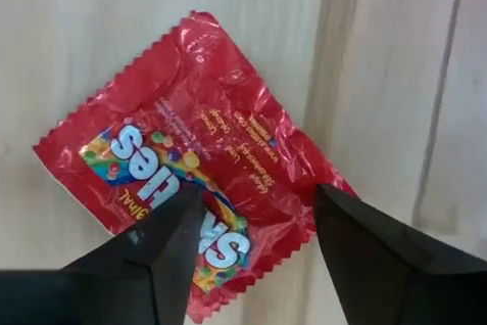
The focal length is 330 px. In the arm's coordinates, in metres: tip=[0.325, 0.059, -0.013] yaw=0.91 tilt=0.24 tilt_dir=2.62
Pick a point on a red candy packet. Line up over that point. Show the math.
Red candy packet: pixel (189, 163)
Spot straight below the gripper: (265, 201)
Gap right in the image ~ -0.023 m
Gap up in the image ~ 0.014 m
Image right, in the arm's axes = (cos(yaw), sin(yaw)) = (cos(0.91), sin(0.91)) = (0.614, 0.790)
Image up, in the arm's axes = (-sin(yaw), cos(yaw)) = (-0.790, 0.614)
Move = gap right * image right + gap up * image up = -0.023 * (0.614, 0.790) + 0.014 * (-0.790, 0.614) = (-0.025, -0.010) m
Target = tip + move = (0.325, 0.059) + (-0.025, -0.010) = (0.300, 0.049) m
Distance to move = sqrt((-0.025)**2 + (-0.010)**2) = 0.027 m
Lined up already (within 0.02 m)? 0.027 >= 0.02, so no
